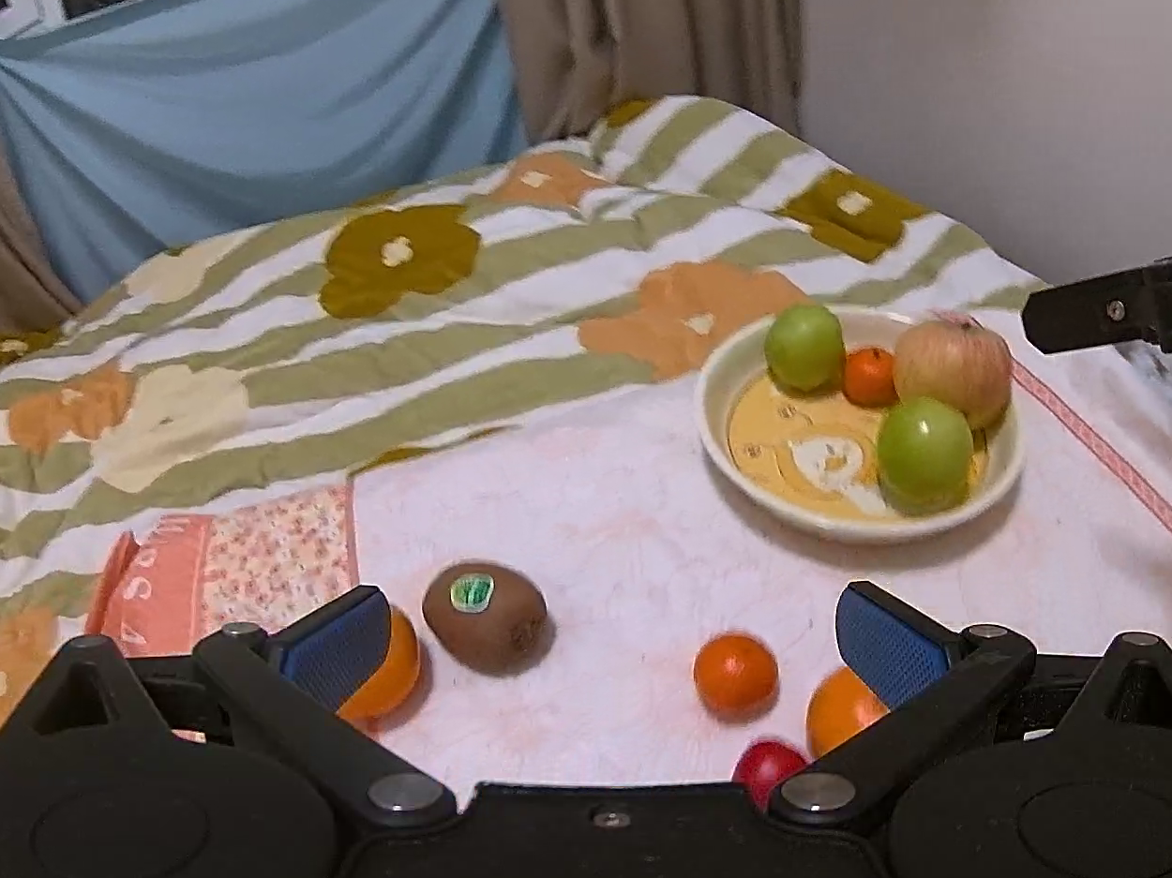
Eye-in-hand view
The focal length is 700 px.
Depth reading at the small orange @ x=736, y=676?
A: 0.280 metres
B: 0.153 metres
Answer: A: 0.280 metres
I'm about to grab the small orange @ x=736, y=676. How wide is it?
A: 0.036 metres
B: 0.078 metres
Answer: A: 0.036 metres
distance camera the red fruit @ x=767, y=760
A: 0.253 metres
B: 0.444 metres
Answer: A: 0.253 metres
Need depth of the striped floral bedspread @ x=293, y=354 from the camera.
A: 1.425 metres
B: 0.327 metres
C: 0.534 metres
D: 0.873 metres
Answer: D: 0.873 metres
